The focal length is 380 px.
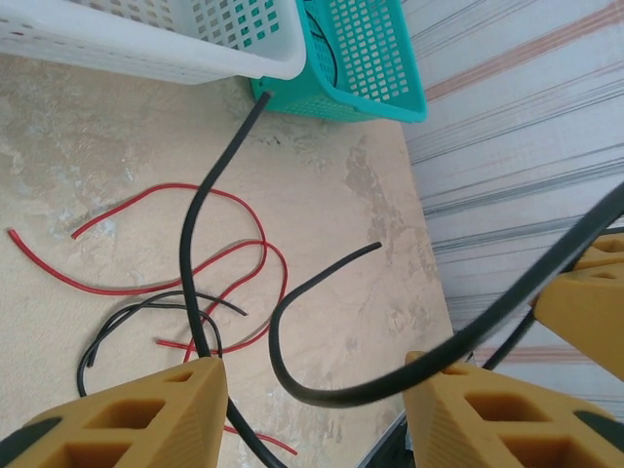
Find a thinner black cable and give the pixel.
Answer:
(119, 317)

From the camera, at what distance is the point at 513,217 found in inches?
26.90

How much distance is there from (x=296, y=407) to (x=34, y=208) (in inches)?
11.02

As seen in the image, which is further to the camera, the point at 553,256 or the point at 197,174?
the point at 197,174

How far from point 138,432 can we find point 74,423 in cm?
1.2

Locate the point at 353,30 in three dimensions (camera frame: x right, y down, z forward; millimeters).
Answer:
(66, -292, 549)

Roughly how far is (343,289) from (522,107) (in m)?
0.471

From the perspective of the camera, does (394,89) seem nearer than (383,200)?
Yes

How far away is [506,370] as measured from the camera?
72.7cm

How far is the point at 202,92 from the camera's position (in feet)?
1.177

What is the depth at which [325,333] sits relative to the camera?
1.392 ft

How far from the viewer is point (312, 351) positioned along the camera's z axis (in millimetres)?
403

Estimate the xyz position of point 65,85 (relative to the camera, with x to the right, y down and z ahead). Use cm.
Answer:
(-17.0, -10.3, 26.4)

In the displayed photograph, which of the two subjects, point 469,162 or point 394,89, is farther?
point 469,162

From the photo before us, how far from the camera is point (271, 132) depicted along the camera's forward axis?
1.389 ft

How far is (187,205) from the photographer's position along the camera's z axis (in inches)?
12.68

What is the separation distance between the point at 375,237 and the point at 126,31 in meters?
0.427

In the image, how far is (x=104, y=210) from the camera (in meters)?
0.268
